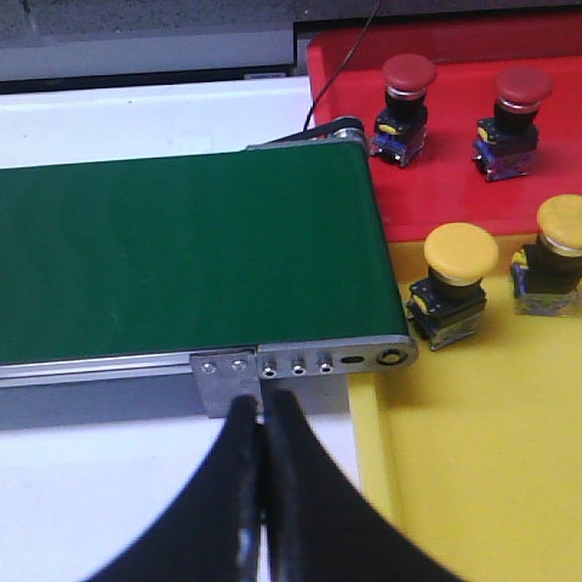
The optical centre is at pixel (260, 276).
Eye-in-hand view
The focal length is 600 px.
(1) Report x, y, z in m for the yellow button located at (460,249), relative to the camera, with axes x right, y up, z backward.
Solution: [0.105, 0.015, -0.314]
